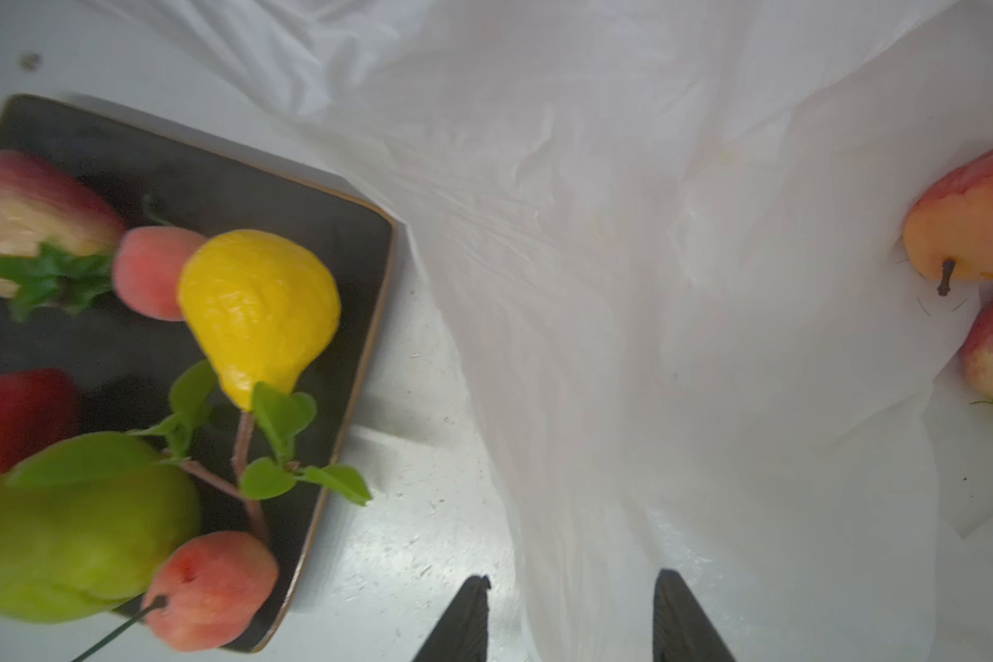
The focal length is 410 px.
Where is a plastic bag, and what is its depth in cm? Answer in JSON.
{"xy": [649, 162], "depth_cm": 22.2}
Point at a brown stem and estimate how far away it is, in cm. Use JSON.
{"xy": [242, 447], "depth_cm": 18.4}
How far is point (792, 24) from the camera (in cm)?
22.7
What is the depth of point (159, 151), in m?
0.21
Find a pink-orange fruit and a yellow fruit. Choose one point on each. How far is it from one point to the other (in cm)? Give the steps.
Pink-orange fruit: at (156, 249), depth ≈ 18.1 cm
Yellow fruit: at (258, 290), depth ≈ 16.3 cm
Offset in the image plane ≈ 6.1 cm
Depth offset = 18.1 − 16.3 = 1.8 cm
Distance = √(offset in the image plane² + depth offset²) = √(6.1² + 1.8²) = 6.4 cm
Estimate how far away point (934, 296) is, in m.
0.22
